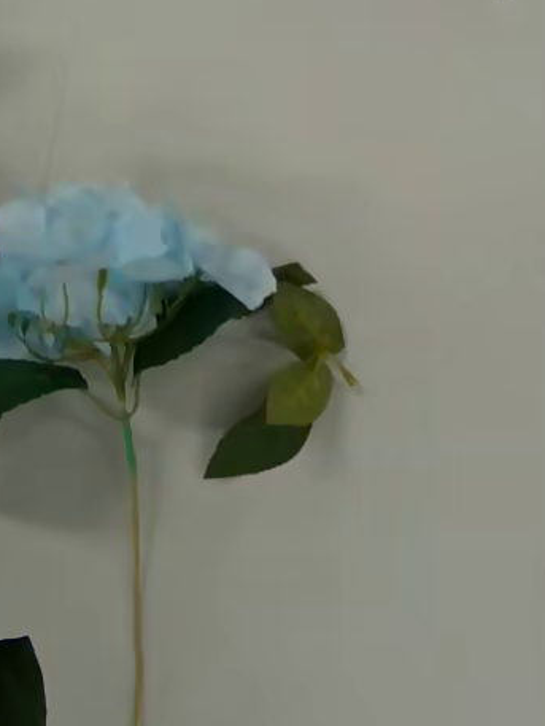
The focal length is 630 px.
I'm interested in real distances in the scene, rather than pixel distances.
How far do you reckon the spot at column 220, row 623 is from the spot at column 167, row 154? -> 26.6 centimetres
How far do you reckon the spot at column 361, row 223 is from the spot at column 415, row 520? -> 16.3 centimetres
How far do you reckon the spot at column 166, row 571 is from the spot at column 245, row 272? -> 17.9 centimetres
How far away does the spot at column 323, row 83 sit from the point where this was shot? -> 35.4 centimetres
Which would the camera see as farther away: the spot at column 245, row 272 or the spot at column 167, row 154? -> The spot at column 167, row 154
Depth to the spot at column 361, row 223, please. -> 34.3 centimetres
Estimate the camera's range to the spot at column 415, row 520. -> 32.5 centimetres
